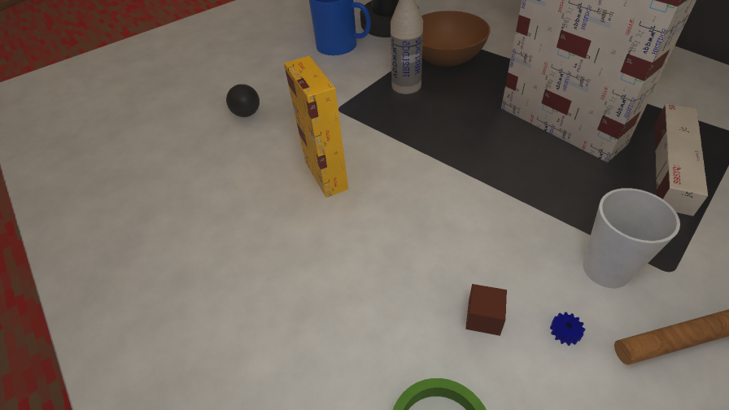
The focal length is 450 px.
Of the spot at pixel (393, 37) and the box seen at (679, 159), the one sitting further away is the spot at pixel (393, 37).
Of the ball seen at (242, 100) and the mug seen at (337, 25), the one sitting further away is the mug.
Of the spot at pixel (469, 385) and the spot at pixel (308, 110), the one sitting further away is the spot at pixel (308, 110).
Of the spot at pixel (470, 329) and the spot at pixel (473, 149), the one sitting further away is the spot at pixel (473, 149).
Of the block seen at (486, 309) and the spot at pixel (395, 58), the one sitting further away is the spot at pixel (395, 58).
